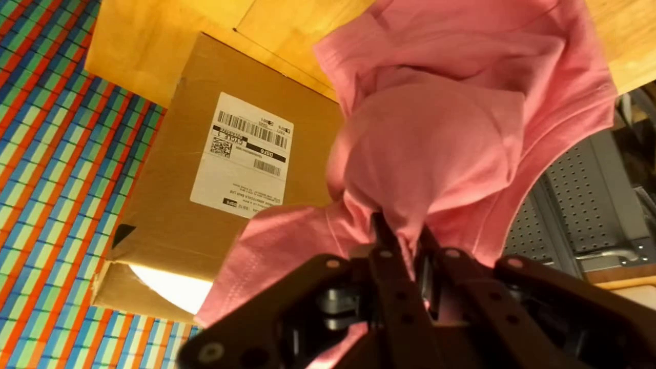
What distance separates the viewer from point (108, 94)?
2.734 ft

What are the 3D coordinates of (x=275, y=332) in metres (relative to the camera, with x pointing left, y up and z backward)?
(0.013, -0.036, -0.092)

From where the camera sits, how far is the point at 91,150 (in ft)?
2.547

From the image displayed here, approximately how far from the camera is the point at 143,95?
1.953ft

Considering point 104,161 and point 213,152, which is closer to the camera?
point 213,152

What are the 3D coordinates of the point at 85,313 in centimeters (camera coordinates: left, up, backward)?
(44.8, -23.2, -69.0)

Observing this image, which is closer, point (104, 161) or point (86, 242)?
point (86, 242)

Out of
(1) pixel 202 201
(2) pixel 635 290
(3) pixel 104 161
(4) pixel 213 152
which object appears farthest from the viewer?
(2) pixel 635 290

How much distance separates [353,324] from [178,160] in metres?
0.330

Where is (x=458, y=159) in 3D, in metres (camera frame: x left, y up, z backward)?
(-0.056, 0.012, -0.164)

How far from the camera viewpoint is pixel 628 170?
101.7 cm

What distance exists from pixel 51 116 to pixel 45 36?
18.0 cm

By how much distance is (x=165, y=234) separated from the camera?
36.2cm

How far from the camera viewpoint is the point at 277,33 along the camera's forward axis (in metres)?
0.479

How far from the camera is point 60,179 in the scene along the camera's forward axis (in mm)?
725

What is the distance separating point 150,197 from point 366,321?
1.026 ft

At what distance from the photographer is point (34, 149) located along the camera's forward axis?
71.0 cm

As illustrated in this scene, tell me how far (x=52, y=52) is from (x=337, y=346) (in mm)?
937

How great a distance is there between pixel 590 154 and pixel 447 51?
1139mm

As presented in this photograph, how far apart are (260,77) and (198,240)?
244mm

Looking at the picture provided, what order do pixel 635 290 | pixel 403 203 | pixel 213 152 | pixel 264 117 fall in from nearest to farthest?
pixel 403 203
pixel 213 152
pixel 264 117
pixel 635 290

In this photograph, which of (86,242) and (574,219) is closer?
(86,242)

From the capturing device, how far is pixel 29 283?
2.139 feet
